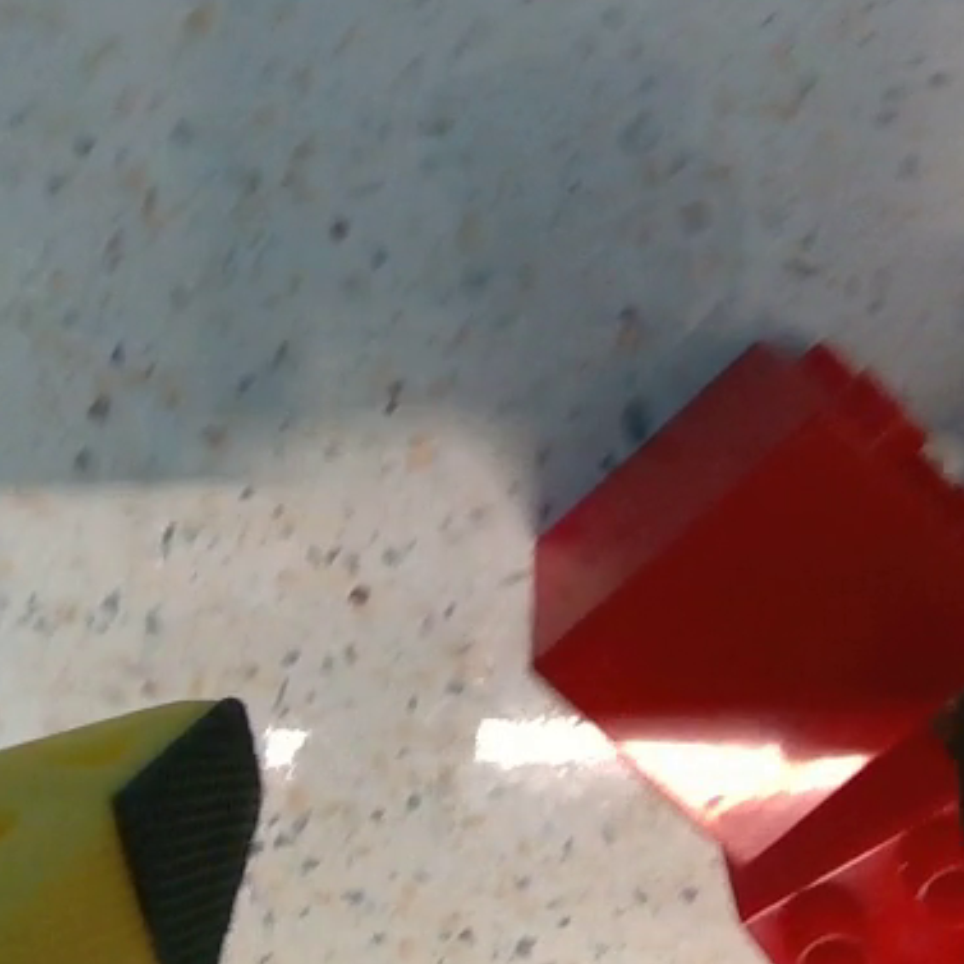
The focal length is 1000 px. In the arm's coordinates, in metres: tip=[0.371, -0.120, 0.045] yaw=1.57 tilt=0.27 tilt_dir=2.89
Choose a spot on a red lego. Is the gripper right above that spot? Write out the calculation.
Red lego: pixel (768, 597)
Where the gripper would land: (607, 738)
Error right in the image ≈ 0.015 m
Error up in the image ≈ 0.015 m
Image right, in the arm's axes = (cos(yaw), sin(yaw)) = (cos(1.57), sin(1.57)) = (0.001, 1.000)
Image up, in the arm's axes = (-sin(yaw), cos(yaw)) = (-1.000, 0.001)
Move = error right × image right + error up × image up = 0.015 × (0.001, 1.000) + 0.015 × (-1.000, 0.001) = (-0.015, 0.015) m
Target = tip + move = (0.371, -0.120) + (-0.015, 0.015) = (0.356, -0.105) m
Length of the move = √((-0.015)² + 0.015²) = 0.021 m
Lined up (within 0.02 m)? 0.021 ≥ 0.02, so no
